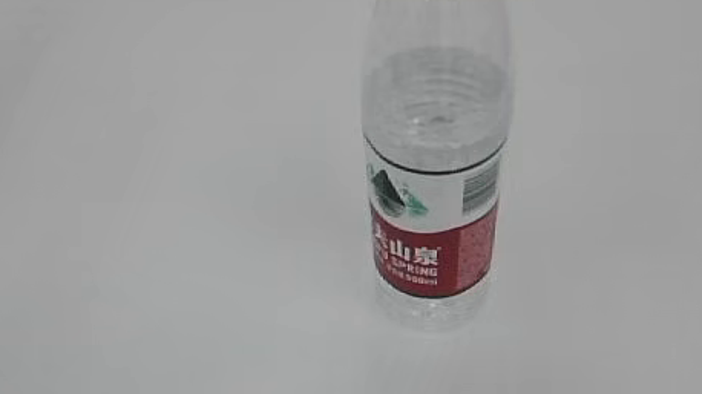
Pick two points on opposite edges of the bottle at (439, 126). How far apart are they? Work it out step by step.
Real size ≈ 6.1 cm
Edges: (362, 126), (509, 126)
Size in pixels = 509 - 362 = 147 px
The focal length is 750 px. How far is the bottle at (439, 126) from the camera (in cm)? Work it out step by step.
Distance = focal length · real size / size in pixels = 750 · 6.1 / 147 = 31.1 cm
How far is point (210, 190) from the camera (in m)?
0.474
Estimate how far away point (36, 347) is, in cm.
40.9
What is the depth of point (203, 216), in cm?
46.1
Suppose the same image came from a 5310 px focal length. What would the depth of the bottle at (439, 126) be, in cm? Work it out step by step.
Distance = focal length · real size / size in pixels = 5310 · 6.1 / 147 = 220.3 cm
